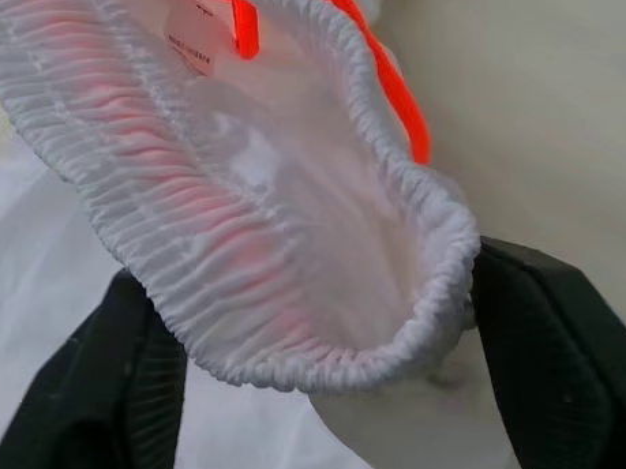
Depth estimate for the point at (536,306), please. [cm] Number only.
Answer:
7.2
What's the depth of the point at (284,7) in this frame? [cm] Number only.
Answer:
9.9
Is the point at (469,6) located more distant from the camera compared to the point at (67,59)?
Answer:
yes
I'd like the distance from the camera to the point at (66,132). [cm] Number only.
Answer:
7.9
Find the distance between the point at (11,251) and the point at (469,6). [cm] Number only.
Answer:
24.3
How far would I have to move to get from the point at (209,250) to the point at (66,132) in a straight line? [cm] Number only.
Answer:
3.0
